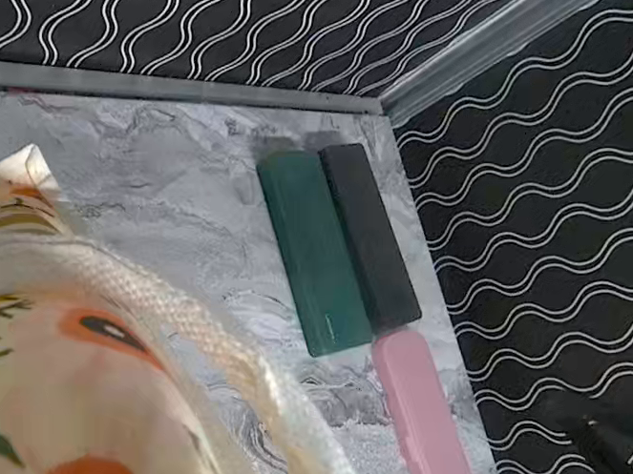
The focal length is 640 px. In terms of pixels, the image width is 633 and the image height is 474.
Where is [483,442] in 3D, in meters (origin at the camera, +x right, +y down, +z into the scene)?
(0.186, 0.229, 0.804)

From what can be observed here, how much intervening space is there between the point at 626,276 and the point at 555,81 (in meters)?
0.212

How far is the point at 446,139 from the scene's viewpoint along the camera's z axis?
900 millimetres

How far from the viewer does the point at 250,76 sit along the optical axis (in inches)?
28.51

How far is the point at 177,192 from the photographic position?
1.914ft

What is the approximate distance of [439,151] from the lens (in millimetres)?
908

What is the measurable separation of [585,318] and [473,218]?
167mm

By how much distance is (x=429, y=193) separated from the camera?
91.5 centimetres

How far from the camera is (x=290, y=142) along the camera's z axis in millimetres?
736

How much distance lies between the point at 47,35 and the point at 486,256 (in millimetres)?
572

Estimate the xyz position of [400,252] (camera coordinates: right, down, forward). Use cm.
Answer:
(8.2, 1.9, 75.0)

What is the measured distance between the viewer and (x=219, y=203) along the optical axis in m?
0.618

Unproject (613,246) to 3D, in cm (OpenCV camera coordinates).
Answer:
(29.4, 1.6, 77.3)

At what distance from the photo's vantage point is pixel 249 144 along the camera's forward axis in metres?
0.680

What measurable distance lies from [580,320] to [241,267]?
40.0 centimetres

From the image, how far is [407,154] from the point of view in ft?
3.066
